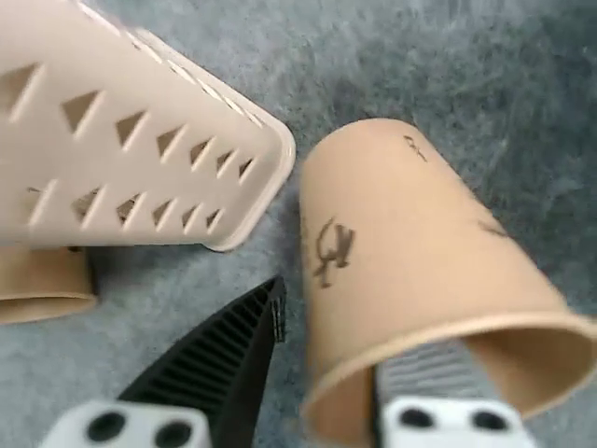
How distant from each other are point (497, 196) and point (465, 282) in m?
0.085

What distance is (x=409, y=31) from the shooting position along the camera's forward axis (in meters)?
0.181

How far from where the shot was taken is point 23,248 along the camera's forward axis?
0.679ft

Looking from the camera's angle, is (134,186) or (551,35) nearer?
(134,186)

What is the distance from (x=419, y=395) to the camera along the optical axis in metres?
0.080

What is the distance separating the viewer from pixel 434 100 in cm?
17.4

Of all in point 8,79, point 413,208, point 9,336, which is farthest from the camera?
point 9,336

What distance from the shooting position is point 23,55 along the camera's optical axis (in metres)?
0.088

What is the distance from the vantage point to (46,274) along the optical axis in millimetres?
209

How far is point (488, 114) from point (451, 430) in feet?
0.431

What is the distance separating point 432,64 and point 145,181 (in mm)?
124

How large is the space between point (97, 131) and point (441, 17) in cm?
14.3

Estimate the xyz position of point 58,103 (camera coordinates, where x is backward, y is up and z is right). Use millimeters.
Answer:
(-99, 29, -56)

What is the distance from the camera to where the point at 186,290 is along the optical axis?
217 mm

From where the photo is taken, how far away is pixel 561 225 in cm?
15.2

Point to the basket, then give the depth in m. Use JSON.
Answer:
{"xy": [140, 160], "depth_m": 0.129}

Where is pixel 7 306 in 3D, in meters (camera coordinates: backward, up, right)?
(-0.253, -0.049, -0.174)

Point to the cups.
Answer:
(401, 271)

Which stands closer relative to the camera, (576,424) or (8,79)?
(8,79)
